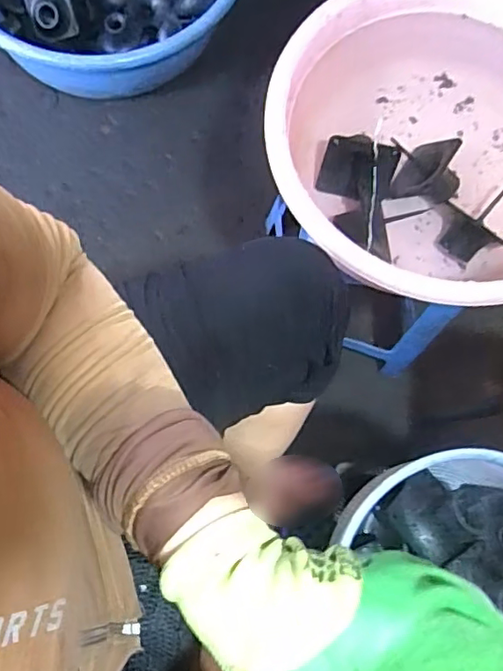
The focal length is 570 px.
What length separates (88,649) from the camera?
0.931ft

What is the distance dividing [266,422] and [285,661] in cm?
38.7

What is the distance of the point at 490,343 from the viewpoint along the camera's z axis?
110.2 centimetres

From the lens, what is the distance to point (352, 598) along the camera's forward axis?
21.9cm

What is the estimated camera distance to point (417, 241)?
801 millimetres

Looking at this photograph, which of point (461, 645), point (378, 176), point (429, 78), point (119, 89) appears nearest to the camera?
point (461, 645)

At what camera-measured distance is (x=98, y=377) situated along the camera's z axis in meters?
0.282

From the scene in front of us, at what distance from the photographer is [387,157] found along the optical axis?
2.569 ft

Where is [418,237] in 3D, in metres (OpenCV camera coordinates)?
(0.212, -0.124, 0.800)

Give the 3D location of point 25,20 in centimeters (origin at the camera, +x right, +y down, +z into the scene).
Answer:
(-48.8, -66.3, 122.3)

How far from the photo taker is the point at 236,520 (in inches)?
9.83

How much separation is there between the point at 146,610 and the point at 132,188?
1.075 meters

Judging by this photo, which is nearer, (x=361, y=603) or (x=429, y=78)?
(x=361, y=603)

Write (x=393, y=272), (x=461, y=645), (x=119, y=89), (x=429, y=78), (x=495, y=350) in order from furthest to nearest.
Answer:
(x=119, y=89)
(x=495, y=350)
(x=429, y=78)
(x=393, y=272)
(x=461, y=645)

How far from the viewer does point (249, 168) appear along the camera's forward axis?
4.306 feet

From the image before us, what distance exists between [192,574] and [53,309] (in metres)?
0.155

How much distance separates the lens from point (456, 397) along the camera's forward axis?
1108 mm

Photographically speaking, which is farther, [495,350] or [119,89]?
[119,89]

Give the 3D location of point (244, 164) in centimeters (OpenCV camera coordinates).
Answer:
(-2.8, -37.6, 132.3)

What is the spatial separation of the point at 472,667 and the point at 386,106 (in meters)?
0.776

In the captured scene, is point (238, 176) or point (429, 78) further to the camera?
point (238, 176)

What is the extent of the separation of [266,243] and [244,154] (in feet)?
2.745
